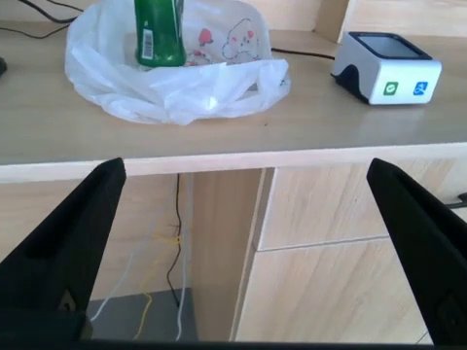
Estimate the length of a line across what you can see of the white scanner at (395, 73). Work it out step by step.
True span ≈ 14.1 cm
Edges: (337, 52), (434, 88)
Span in pixels = √((434 − 337)² + (88 − 52)²) = 103 px
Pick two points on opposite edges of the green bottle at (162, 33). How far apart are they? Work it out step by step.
True span ≈ 5.6 cm
Edges: (137, 34), (180, 33)
Span in pixels = √((180 − 137)² + (34 − 33)²) = 43 px
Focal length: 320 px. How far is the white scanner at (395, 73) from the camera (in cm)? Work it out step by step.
Distance from the camera = focal length × true span / span in pixels = 320 × 14.1 / 103 = 43.8 cm
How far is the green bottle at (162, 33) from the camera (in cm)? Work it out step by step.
Distance from the camera = focal length × true span / span in pixels = 320 × 5.6 / 43 = 41.7 cm
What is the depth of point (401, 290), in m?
0.570
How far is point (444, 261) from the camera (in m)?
0.086
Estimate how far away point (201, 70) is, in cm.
25.2
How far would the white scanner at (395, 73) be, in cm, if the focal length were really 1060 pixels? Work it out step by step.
Distance from the camera = focal length × true span / span in pixels = 1060 × 14.1 / 103 = 145.1 cm
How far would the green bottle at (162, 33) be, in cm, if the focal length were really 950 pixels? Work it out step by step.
Distance from the camera = focal length × true span / span in pixels = 950 × 5.6 / 43 = 123.7 cm
